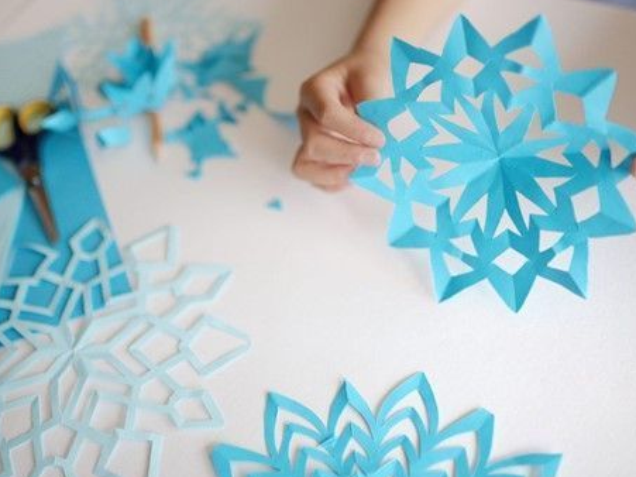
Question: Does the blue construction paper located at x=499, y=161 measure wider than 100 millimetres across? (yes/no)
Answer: yes

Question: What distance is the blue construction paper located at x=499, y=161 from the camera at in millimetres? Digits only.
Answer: 670

